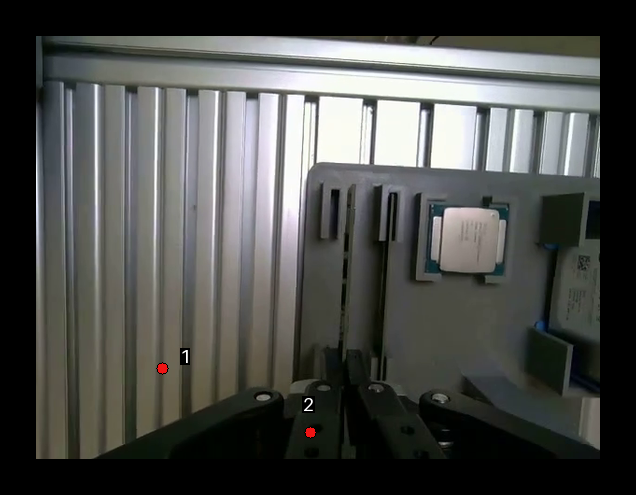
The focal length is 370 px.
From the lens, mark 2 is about 8.5 cm away.
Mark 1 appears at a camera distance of 25.4 cm.
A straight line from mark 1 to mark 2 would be 20.5 cm long.
